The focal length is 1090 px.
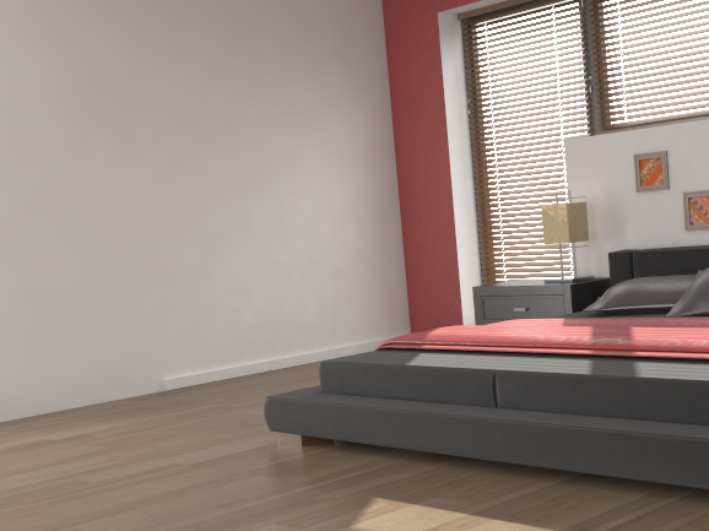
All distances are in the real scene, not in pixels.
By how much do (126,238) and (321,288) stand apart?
1.37 meters

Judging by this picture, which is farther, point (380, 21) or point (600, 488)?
point (380, 21)

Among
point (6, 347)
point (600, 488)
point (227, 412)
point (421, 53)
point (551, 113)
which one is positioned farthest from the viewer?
point (421, 53)

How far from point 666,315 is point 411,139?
290cm

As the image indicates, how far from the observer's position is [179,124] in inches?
245

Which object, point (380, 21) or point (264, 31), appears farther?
point (380, 21)

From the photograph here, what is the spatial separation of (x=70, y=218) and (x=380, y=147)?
224 cm

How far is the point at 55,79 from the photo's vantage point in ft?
18.9

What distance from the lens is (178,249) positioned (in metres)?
6.19

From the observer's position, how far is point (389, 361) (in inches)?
158

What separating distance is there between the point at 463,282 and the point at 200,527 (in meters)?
4.08

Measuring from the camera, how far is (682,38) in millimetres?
5843

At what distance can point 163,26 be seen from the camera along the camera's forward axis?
6193 mm

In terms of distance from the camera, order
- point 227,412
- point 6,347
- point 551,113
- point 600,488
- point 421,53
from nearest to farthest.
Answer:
point 600,488 → point 227,412 → point 6,347 → point 551,113 → point 421,53

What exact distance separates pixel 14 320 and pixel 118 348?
59 centimetres

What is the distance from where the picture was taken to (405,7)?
710 cm

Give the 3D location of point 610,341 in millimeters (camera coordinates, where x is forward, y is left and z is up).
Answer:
(3625, -865, -256)

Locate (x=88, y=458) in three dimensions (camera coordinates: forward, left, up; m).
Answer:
(4.32, 1.04, -0.76)

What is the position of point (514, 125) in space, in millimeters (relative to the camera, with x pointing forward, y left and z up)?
(6794, -1000, 871)

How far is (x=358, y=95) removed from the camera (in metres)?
7.10

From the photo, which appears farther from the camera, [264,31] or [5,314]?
[264,31]

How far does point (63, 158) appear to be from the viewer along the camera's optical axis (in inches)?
227

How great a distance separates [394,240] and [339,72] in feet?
3.76
